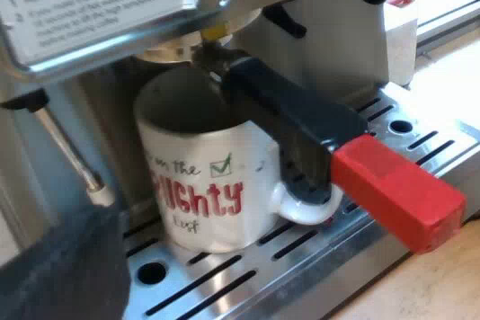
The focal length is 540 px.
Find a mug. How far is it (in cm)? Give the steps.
Pixel: (222, 194)
Endpoints: (134, 110), (272, 228)
Size in pixels = sqrt((272 - 134)^2 + (228 - 110)^2) = 182 px
Physical size: about 11.3 cm
Distance from the camera = focal length * physical size / size in pixels = 540 * 11.3 / 182 = 33.5 cm
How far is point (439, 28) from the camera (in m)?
0.644
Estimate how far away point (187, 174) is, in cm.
29.7
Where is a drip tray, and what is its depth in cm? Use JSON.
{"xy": [300, 271], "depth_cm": 33.0}
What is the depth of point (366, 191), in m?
0.190
